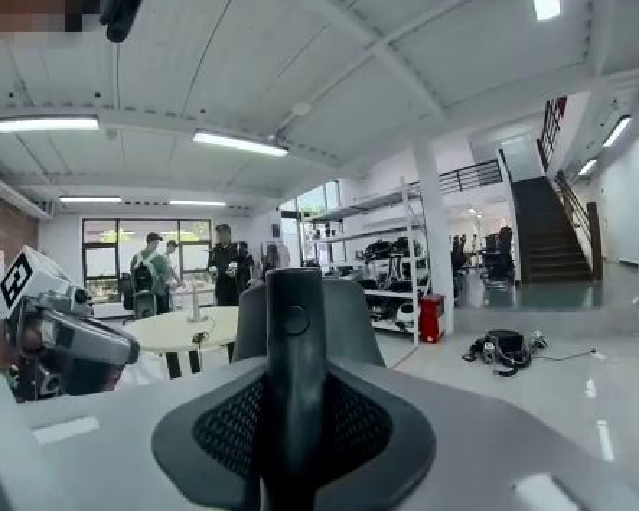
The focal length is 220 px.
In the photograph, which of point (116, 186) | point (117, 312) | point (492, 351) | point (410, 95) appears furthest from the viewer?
point (117, 312)

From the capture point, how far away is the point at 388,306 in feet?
9.955

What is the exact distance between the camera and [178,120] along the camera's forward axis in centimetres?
195.7

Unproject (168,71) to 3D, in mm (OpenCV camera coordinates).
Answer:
(-1306, -1633, 1301)

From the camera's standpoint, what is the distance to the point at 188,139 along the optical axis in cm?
240.3

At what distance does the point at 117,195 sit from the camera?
124.16 inches

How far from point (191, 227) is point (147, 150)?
238.6 centimetres

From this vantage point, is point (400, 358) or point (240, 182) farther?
point (240, 182)

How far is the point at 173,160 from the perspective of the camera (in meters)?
2.847

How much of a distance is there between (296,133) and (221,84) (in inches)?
51.03

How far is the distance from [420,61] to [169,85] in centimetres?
242.1

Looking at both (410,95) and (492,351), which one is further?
(410,95)

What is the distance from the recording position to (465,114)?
2.185m

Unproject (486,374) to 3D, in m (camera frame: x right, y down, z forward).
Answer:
(1.439, 1.013, 1.519)

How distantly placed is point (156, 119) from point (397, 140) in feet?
10.343

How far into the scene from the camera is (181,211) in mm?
4495

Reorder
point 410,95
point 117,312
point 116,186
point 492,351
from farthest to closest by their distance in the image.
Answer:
point 117,312 → point 116,186 → point 410,95 → point 492,351

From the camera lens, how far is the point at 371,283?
3.048m

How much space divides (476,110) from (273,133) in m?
2.633

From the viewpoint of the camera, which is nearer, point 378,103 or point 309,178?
point 378,103

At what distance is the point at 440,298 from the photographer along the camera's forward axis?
97.96 inches

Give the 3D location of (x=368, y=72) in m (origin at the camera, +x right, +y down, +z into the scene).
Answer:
(0.524, -1.798, 1.773)

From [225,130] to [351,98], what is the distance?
1.608m
